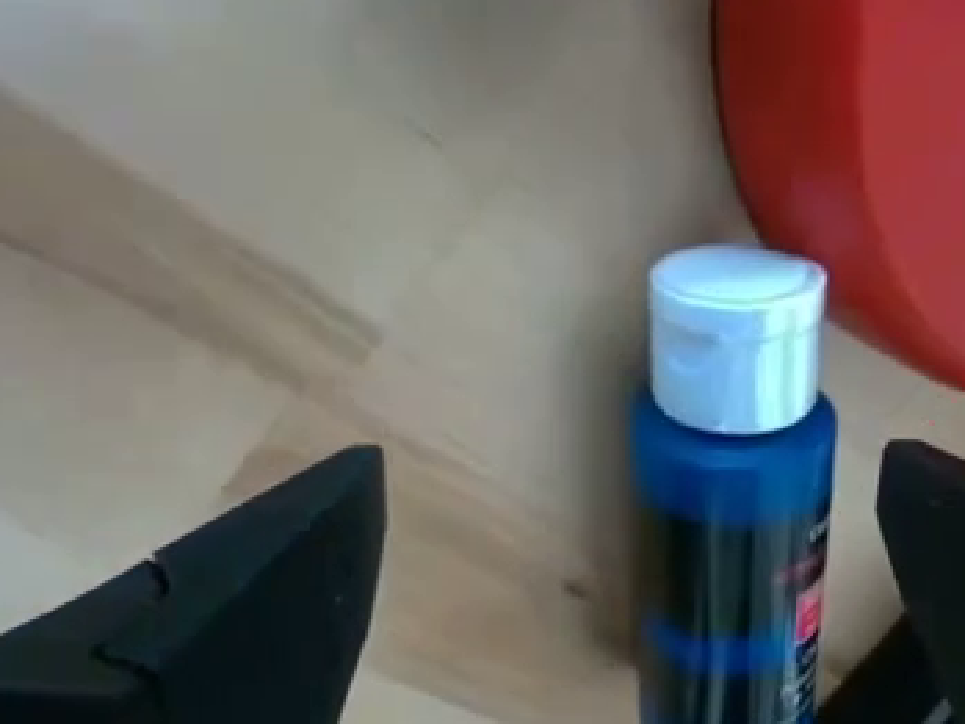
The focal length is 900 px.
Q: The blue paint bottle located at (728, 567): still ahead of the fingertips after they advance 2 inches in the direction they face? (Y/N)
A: N
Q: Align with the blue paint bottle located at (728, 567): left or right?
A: Right
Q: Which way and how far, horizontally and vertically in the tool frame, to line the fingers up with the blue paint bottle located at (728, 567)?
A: Right 0.6 inches and down 1.2 inches
